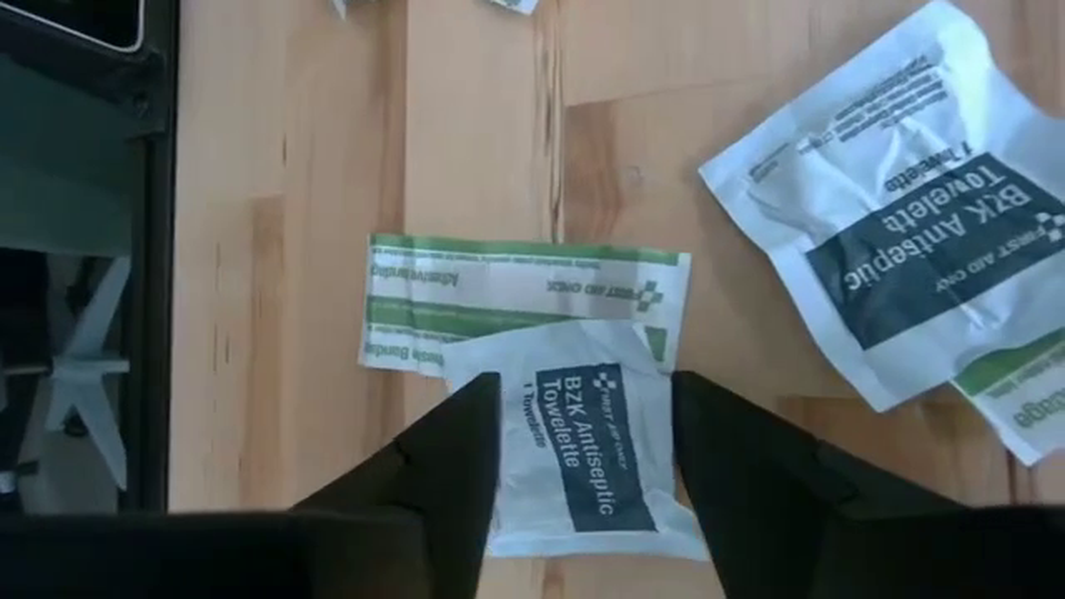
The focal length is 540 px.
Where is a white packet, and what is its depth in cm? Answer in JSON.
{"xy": [892, 183], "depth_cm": 9.3}
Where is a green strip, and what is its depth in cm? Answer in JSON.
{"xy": [430, 243], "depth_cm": 13.4}
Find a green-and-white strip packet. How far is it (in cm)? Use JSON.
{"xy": [456, 290], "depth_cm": 12.9}
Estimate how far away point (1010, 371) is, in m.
0.087
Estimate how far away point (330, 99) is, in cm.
14.9
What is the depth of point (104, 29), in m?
0.161
